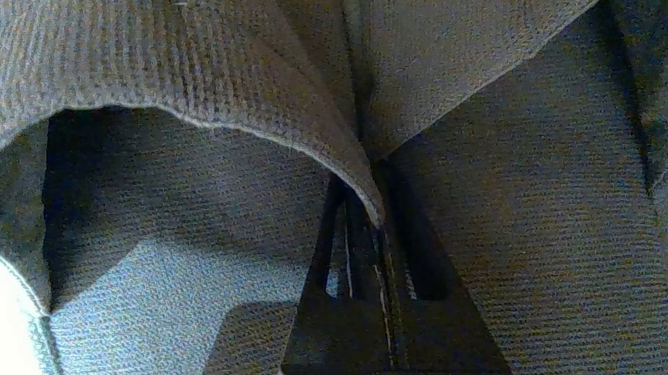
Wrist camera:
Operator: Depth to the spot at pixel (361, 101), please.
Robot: Estimated at 0.125 m.
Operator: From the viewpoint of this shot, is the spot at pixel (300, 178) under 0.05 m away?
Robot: no
